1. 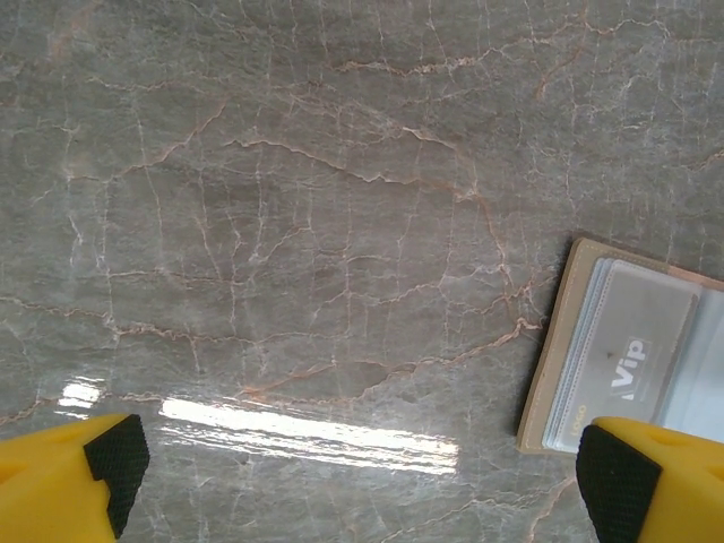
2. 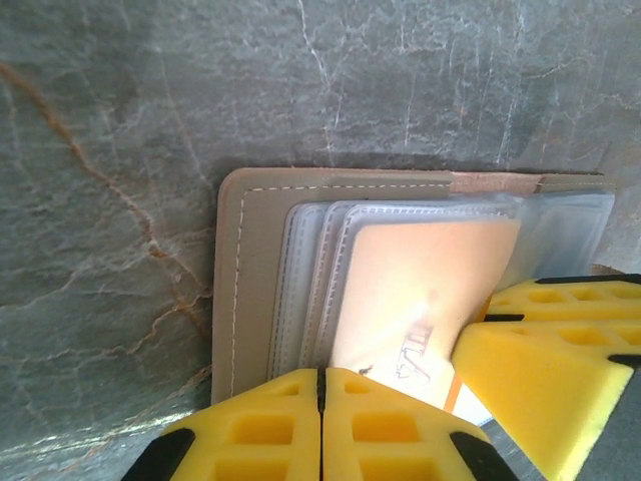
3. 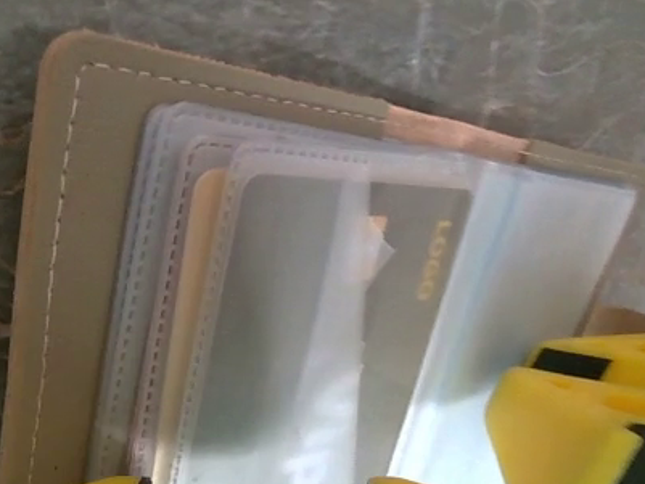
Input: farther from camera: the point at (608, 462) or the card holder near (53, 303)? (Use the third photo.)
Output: point at (608, 462)
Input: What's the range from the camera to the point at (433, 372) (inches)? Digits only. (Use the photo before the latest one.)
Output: 4.6
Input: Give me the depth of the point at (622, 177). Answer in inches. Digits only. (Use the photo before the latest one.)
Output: 6.3
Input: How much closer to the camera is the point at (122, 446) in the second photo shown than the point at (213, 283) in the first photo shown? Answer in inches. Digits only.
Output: 3.4
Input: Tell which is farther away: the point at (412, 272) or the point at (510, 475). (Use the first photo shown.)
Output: point at (510, 475)
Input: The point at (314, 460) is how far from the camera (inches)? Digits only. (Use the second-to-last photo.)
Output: 2.2
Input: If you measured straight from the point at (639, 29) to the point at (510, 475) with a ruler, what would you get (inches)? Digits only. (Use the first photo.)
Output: 8.5
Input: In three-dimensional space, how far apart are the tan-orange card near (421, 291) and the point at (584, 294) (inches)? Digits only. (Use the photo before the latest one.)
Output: 2.5
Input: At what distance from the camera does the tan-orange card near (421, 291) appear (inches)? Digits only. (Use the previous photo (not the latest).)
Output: 3.9
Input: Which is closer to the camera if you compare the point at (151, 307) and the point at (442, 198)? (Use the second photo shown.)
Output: point at (151, 307)
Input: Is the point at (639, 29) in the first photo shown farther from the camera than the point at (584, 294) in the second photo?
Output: yes
